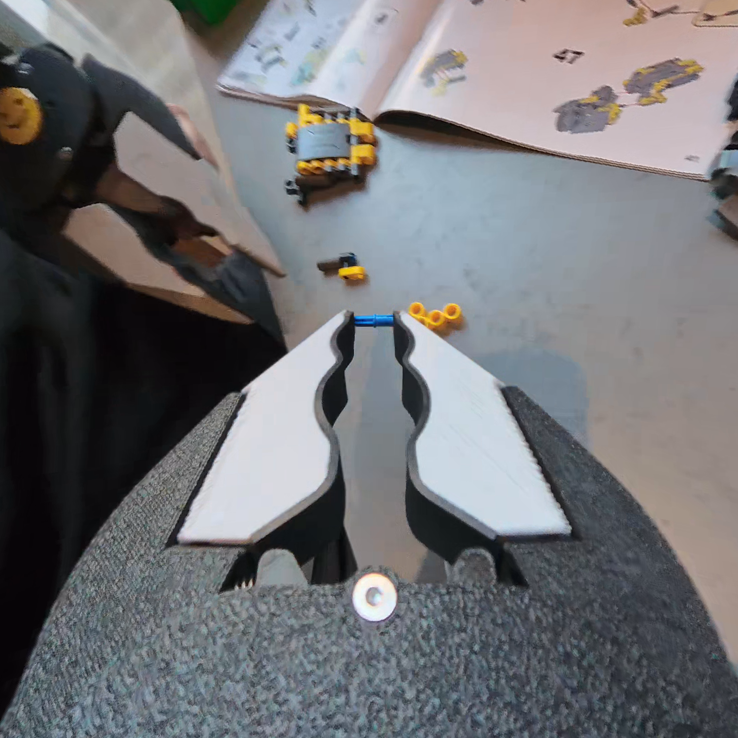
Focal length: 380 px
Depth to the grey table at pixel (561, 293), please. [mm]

It's roughly 162 millimetres from the lens.

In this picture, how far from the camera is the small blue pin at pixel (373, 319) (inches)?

Looks like 5.9 inches.

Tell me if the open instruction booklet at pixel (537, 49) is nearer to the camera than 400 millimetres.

Yes.

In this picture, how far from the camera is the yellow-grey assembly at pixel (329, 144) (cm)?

Its depth is about 22.5 centimetres.

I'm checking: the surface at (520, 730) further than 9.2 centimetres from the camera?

No.

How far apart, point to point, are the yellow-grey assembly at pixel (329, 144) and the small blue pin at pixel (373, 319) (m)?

About 0.142 metres apart.

